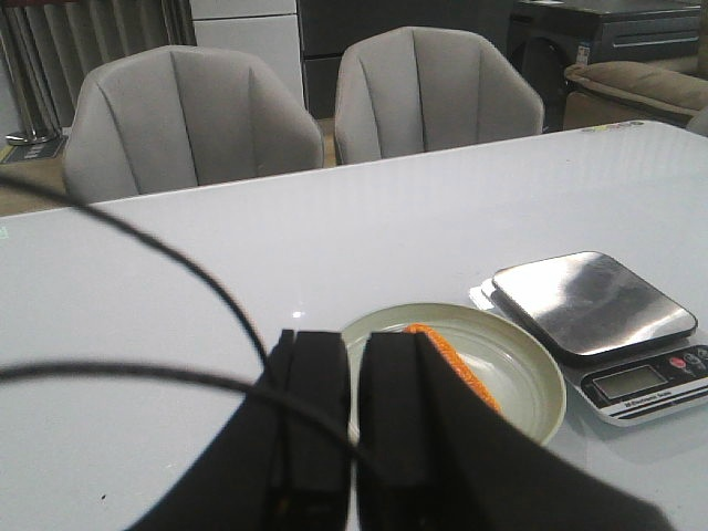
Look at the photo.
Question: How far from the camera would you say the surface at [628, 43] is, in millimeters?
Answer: It's 1940 mm away.

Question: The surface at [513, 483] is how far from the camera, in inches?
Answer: Approximately 2.5 in.

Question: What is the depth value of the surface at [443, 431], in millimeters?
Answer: Approximately 77 mm.

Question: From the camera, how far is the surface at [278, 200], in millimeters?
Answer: That's 844 mm.

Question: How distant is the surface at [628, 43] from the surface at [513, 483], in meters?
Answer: Approximately 2.227 m.

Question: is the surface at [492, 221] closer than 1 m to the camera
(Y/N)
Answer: Y

